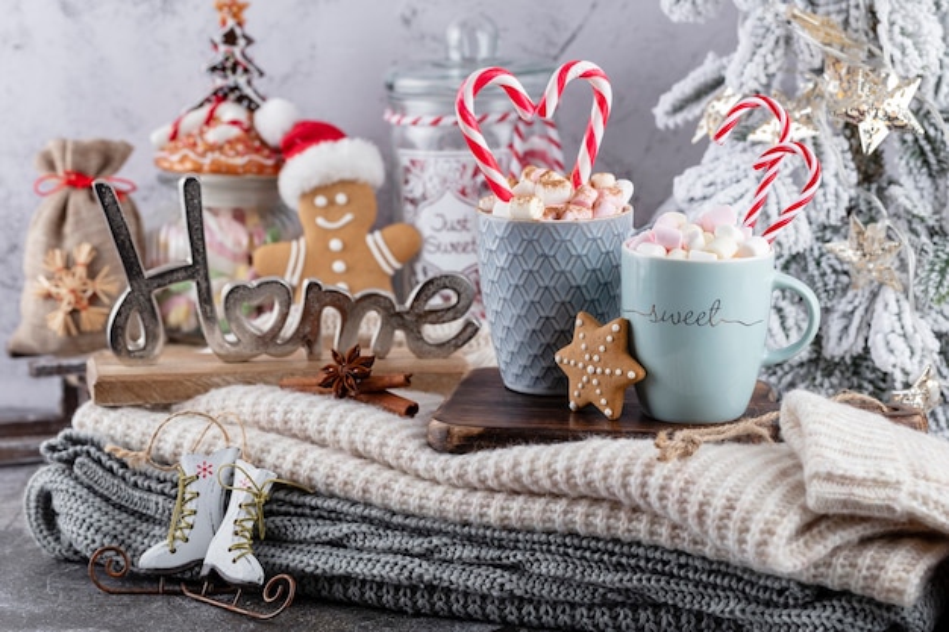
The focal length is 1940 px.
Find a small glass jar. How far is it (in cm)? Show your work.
Position in the image: (446, 152)
Opposite edges: (428, 276), (470, 18)
Size in pixels = √((470 - 428)² + (276 - 18)²) = 261 px
True size ≈ 18.4 cm
Depth = focal length × true size / size in pixels = 1940 × 18.4 / 261 = 136.8 cm
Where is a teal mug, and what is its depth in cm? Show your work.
Position in the image: (704, 332)
Opposite edges: (635, 385), (796, 279)
Size in pixels = √((796 - 635)² + (385 - 279)²) = 193 px
True size ≈ 10.3 cm
Depth = focal length × true size / size in pixels = 1940 × 10.3 / 193 = 103.5 cm
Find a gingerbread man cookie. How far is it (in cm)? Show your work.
Position in the image: (334, 214)
Opposite edges: (284, 108), (358, 291)
Size in pixels = √((358 - 284)² + (291 - 108)²) = 197 px
True size ≈ 13.7 cm
Depth = focal length × true size / size in pixels = 1940 × 13.7 / 197 = 134.9 cm
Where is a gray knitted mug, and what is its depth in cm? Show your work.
Position in the image: (546, 290)
Opposite edges: (507, 387), (573, 222)
Size in pixels = √((573 - 507)² + (387 - 222)²) = 178 px
True size ≈ 10.0 cm
Depth = focal length × true size / size in pixels = 1940 × 10.0 / 178 = 109.0 cm
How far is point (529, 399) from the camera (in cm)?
110.1
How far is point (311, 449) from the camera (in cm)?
108.8
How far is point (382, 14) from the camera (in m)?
1.43
